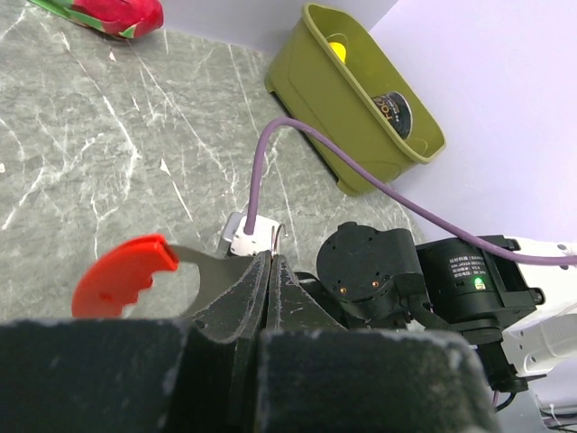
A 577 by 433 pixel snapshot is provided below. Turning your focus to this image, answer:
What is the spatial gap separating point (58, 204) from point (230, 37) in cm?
53.2

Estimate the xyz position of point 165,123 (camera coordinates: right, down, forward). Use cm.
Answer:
(-18.0, -14.1, 51.9)

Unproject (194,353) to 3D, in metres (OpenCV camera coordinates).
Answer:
(-0.011, 0.015, 0.040)

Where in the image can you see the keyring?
(124,274)

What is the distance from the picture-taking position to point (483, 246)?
0.292 metres

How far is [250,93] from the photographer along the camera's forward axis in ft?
2.290

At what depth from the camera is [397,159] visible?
629 mm

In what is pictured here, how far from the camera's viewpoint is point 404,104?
677mm

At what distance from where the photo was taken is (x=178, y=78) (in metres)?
0.583

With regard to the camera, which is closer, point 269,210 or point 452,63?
point 269,210

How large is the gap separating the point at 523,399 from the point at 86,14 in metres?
1.093

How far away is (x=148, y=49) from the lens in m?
0.573

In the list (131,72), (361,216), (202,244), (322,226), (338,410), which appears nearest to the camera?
(338,410)

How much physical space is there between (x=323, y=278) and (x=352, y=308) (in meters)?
0.032

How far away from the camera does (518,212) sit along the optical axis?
2.574ft

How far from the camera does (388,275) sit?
24.4 cm

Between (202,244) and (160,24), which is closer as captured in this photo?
(202,244)

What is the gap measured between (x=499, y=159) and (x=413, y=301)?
0.670 m
